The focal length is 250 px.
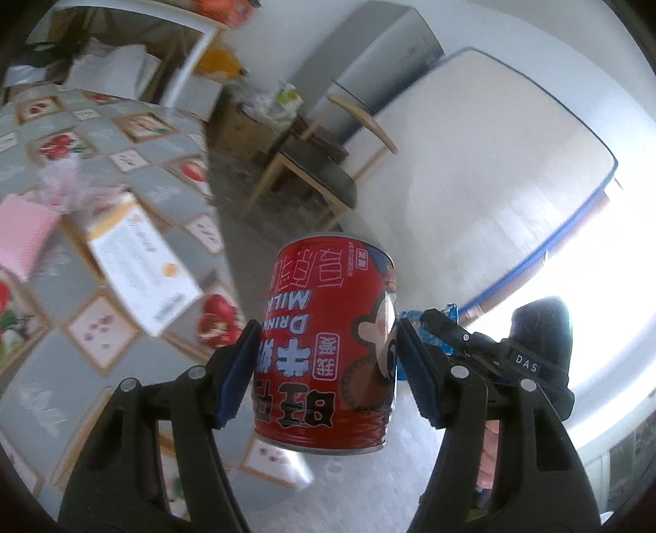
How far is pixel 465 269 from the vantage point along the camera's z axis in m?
1.233

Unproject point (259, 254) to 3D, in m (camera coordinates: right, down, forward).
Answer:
(-0.309, -0.029, 1.089)

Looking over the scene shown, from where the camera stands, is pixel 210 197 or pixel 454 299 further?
pixel 454 299

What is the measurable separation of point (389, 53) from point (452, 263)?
1554 mm

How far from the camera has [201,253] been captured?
11.68 inches

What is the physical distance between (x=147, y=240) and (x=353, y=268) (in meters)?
0.216

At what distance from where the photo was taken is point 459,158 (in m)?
1.284

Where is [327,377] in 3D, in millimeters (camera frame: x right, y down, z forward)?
(-1, 41, 81)

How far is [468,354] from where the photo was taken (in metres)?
0.157

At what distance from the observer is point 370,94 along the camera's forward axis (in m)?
1.638

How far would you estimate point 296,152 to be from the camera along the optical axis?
101.5 cm

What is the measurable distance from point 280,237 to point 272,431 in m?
1.223

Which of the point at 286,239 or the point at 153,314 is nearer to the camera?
the point at 153,314

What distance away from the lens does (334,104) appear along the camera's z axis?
42.98 inches

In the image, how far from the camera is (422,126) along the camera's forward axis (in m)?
1.451

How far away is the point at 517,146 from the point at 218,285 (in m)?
1.623

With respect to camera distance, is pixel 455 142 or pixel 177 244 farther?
pixel 455 142
